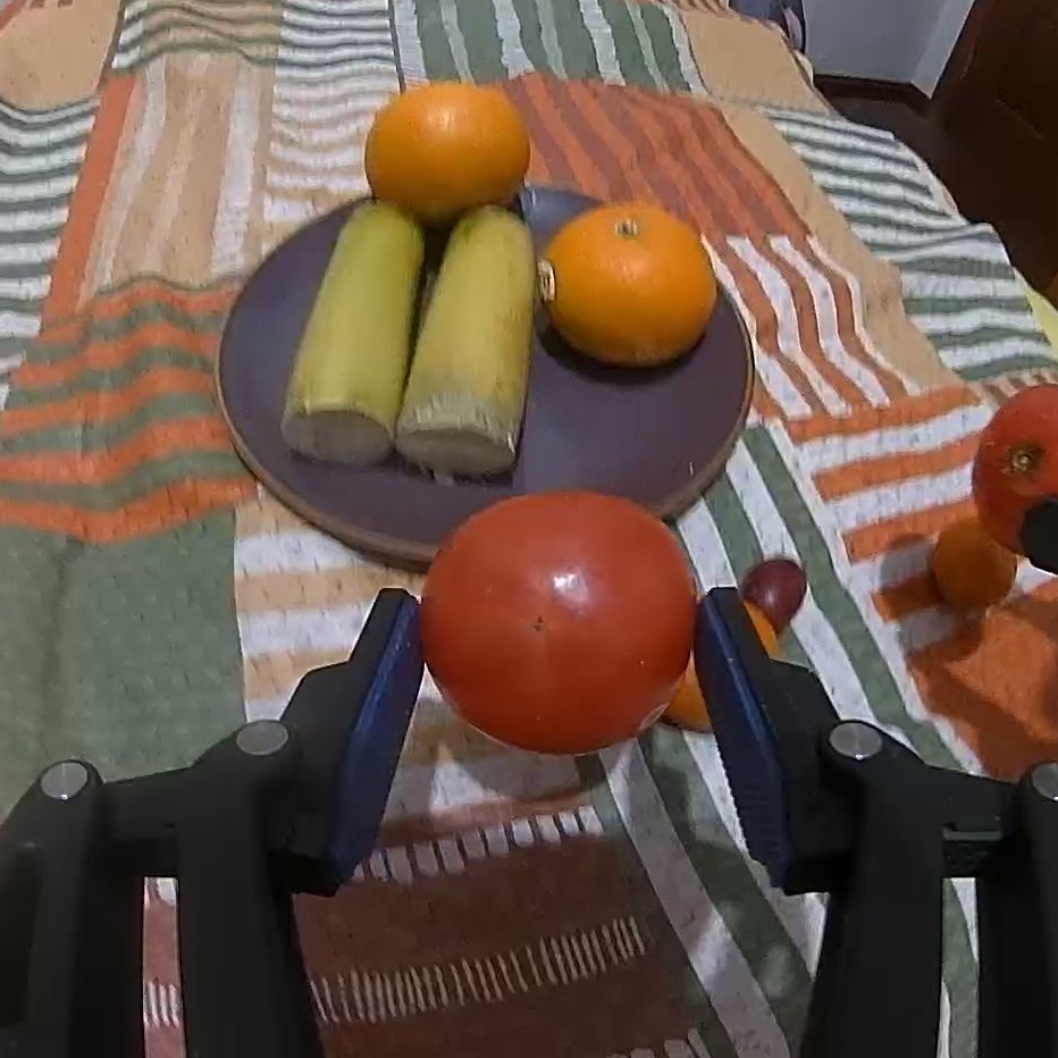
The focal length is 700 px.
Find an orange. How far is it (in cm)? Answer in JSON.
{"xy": [629, 284], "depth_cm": 22.8}
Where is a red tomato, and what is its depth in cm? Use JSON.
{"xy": [557, 621], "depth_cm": 10.2}
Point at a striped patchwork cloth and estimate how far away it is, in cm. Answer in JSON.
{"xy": [84, 400], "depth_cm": 21.6}
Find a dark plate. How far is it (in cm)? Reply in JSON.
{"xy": [629, 446], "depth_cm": 23.0}
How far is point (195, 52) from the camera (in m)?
0.33
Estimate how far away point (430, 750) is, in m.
0.16
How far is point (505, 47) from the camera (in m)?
0.42
